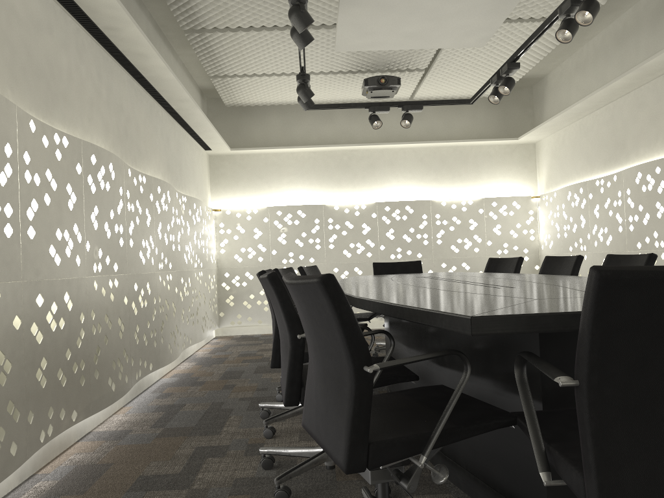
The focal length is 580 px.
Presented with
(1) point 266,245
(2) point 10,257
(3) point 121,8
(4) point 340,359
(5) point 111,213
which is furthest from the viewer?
(1) point 266,245

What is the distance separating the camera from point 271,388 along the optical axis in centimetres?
360

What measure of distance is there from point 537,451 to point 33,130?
2231 millimetres

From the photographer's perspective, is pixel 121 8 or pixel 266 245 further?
pixel 266 245

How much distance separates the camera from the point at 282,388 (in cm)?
204

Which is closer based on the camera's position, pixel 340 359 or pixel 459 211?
pixel 340 359

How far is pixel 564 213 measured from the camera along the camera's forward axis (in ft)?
19.3

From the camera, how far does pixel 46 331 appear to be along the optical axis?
227 cm

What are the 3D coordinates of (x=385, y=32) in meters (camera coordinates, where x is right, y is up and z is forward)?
(0.32, 1.31, 3.48)

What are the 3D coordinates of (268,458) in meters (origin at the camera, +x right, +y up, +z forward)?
(-0.24, -0.80, 2.18)

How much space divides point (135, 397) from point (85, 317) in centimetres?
104

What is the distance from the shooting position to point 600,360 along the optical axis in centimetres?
101

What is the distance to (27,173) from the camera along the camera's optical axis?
7.58 feet

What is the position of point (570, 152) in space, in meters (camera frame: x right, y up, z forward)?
(2.36, 0.95, 5.67)

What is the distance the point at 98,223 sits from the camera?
9.52 feet

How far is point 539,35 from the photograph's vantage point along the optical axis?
3.44 meters

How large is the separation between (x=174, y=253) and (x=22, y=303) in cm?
233

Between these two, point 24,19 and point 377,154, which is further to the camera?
point 377,154

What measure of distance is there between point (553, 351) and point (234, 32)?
354 cm

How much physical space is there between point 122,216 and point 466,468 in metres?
2.31

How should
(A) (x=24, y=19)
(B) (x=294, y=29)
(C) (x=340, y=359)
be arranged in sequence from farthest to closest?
(B) (x=294, y=29), (A) (x=24, y=19), (C) (x=340, y=359)

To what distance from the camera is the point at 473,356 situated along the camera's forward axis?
1815mm

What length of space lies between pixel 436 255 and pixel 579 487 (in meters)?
5.34
